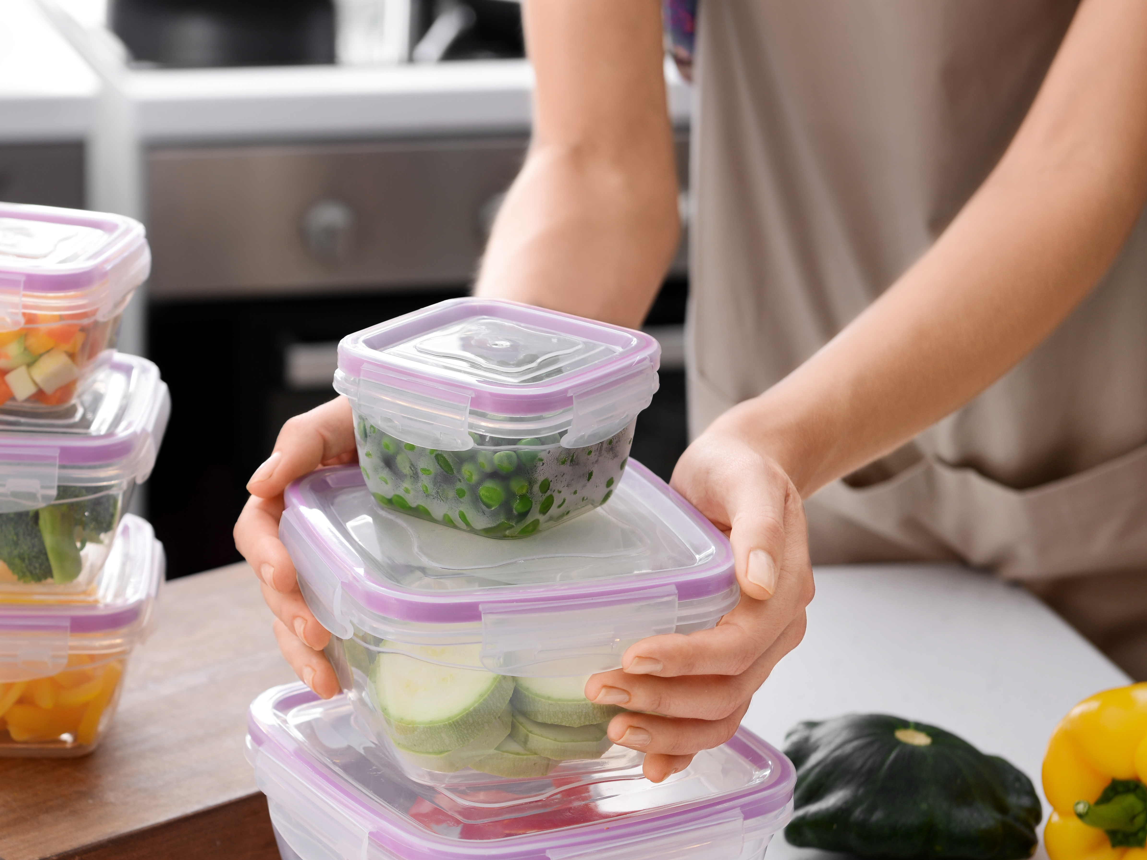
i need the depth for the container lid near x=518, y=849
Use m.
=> 0.908
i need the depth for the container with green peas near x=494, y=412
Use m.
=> 0.888
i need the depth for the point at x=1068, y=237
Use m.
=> 1.110
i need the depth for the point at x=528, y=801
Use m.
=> 0.936
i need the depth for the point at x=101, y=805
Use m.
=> 1.047
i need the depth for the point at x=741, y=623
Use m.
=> 0.908
